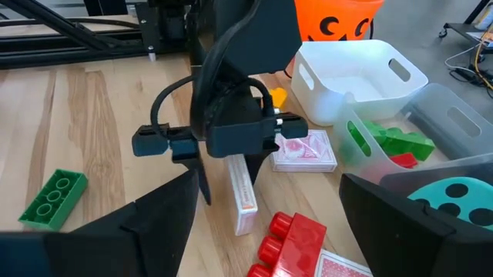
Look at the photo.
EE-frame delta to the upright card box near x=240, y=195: left by 1.7 cm; down by 8.7 cm; forward by 12.3 cm
